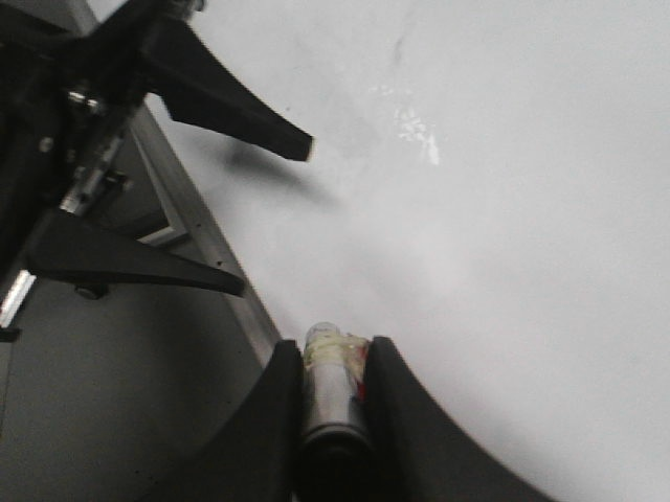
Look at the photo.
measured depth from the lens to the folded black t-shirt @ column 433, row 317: Not in view
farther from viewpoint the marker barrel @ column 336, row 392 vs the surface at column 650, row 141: The surface at column 650, row 141
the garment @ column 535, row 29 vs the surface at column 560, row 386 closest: Not visible
